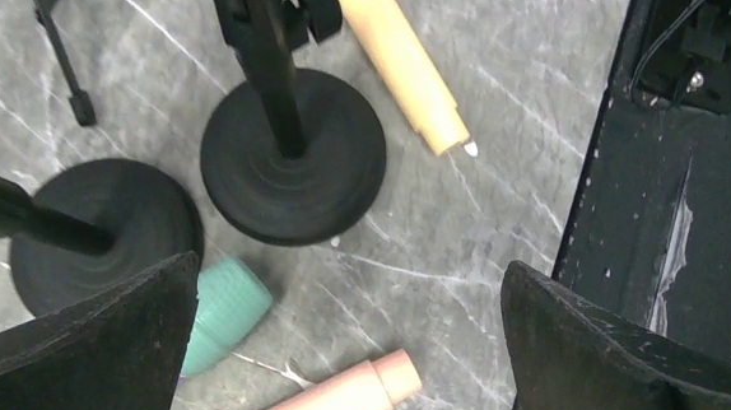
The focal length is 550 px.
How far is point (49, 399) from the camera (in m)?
0.080
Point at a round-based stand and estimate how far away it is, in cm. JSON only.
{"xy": [290, 201], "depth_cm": 32.8}
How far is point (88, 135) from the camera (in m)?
0.348
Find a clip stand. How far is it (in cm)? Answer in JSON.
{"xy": [107, 220], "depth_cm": 32.0}
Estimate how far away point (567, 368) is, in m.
0.099
